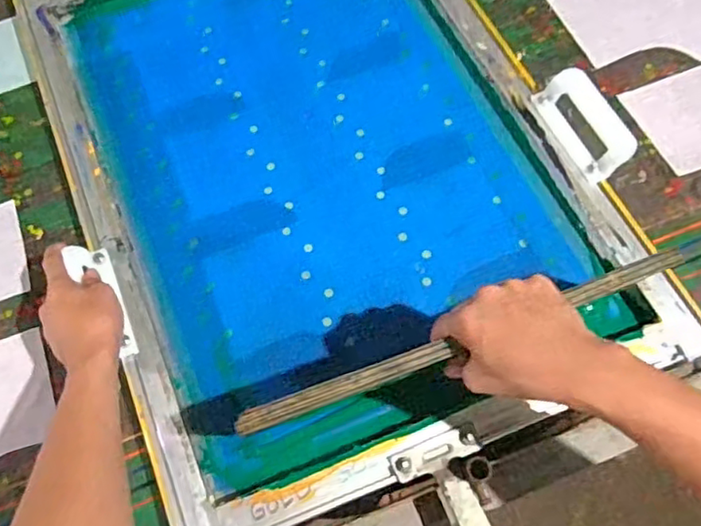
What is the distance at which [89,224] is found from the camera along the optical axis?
63.5cm

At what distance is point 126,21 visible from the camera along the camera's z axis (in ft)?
2.522

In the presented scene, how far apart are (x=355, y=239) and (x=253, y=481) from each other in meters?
0.274

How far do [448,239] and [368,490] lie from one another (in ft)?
0.905

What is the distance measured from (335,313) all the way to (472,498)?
8.48 inches

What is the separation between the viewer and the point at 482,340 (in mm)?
447

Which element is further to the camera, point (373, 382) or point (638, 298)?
point (638, 298)

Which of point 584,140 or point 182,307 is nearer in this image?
point 182,307

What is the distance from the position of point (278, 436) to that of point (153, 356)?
0.146 metres

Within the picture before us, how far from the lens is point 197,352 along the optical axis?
59.7 centimetres

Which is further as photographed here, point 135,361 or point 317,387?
point 135,361

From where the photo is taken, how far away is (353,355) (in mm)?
614

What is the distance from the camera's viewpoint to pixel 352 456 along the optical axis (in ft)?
1.810

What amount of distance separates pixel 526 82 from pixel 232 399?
484 mm

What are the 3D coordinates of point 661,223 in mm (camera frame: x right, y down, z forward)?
(323, -41, 684)

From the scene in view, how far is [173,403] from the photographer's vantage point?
56.6 centimetres

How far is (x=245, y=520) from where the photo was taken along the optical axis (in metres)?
0.530

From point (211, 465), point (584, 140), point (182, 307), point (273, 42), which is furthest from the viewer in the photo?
point (273, 42)

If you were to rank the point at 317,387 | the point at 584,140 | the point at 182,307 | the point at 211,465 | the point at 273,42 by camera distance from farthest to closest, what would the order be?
the point at 273,42 → the point at 584,140 → the point at 182,307 → the point at 211,465 → the point at 317,387

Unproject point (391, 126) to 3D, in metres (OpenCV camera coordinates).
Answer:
(0.044, -0.159, 0.725)

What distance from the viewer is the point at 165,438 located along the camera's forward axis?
55.0 centimetres

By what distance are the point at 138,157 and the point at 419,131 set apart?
0.328 metres

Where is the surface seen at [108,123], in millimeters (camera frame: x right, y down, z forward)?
(-291, -166, 700)
